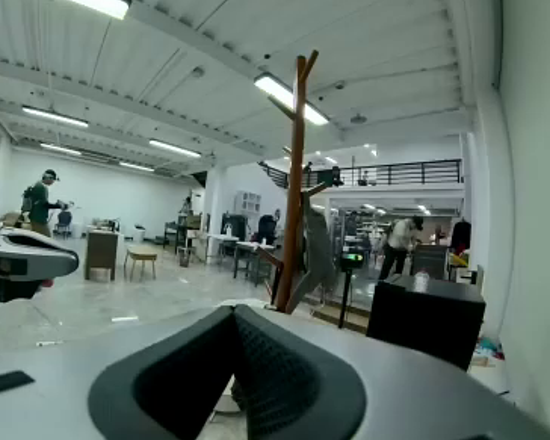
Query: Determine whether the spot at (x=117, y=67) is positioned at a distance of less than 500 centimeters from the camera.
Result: Yes
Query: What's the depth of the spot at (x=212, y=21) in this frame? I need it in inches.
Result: Its depth is about 59.4 inches.
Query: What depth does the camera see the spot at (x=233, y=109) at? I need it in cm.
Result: It's about 322.3 centimeters away.
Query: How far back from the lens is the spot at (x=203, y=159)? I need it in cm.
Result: Maybe 515.7 centimeters.
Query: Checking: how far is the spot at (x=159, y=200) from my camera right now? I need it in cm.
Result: Somewhere near 528.4 centimeters.
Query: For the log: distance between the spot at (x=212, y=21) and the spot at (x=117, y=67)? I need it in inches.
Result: I'd say 58.4 inches.
